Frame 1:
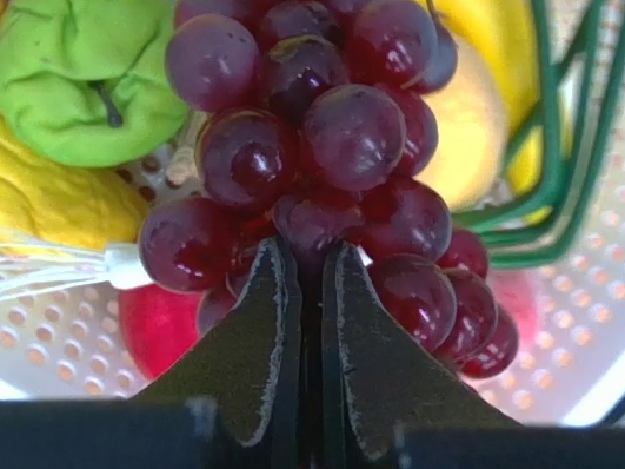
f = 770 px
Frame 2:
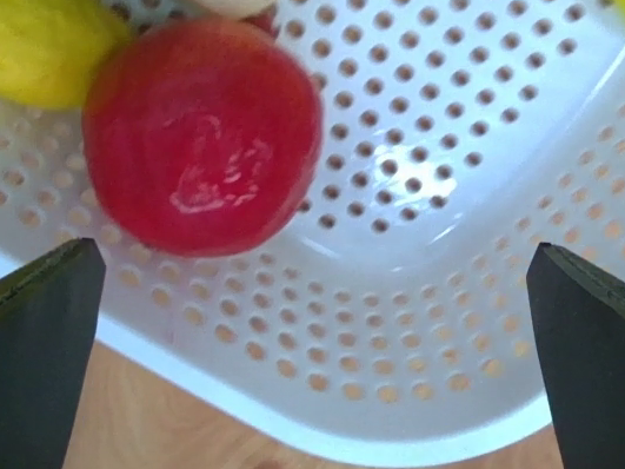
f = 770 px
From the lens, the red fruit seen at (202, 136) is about 21.7 centimeters away.
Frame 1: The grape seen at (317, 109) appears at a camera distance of 13.9 centimeters.
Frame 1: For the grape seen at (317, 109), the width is 1.8 centimeters.
